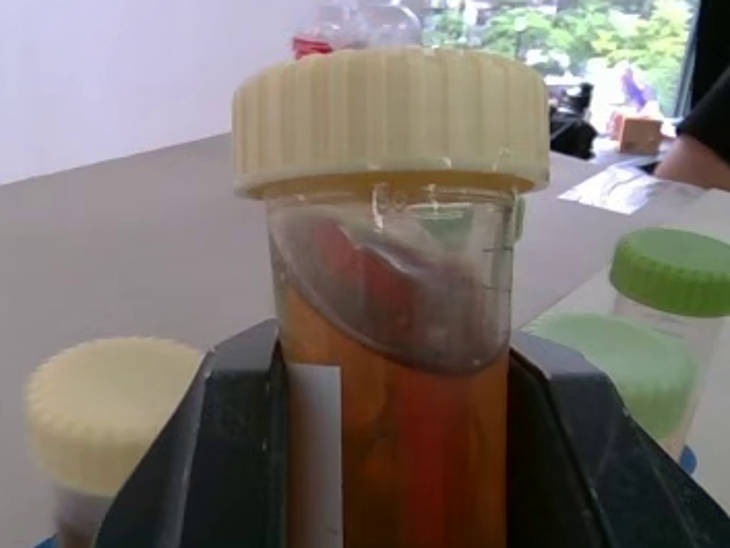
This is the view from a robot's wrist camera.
Between point (x=354, y=214) and point (x=75, y=379), the nearer to the camera turns out to be point (x=354, y=214).
From where the picture was taken, point (x=453, y=85) is about 7.7 cm away.
Measured from the camera, the closer of point (x=460, y=228) and point (x=683, y=141) is point (x=460, y=228).
The z-distance from the camera to point (x=722, y=546) is 6.6 cm.
The 3D distance between point (x=75, y=379) and point (x=460, y=228) comes to 8.7 cm.
In this image, the depth of point (x=474, y=61) is roughly 7.8 cm.
Measured in 3D, the distance from point (x=354, y=214) to point (x=683, y=141) is 89.3 cm.
